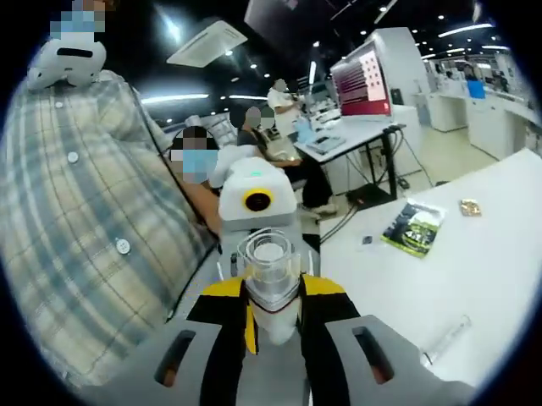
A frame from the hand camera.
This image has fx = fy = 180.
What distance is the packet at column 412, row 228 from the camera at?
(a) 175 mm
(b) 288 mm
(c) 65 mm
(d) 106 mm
(b)

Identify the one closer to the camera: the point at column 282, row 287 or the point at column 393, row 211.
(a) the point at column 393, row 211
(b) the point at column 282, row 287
(b)

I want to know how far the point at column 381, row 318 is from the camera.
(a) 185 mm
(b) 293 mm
(a)

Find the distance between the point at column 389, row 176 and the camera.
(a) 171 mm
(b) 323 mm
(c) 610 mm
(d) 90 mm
(c)

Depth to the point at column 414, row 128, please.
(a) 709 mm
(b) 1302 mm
(b)

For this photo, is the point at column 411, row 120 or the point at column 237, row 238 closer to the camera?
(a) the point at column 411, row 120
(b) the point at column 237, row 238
(b)

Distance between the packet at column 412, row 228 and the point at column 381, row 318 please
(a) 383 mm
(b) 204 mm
(b)

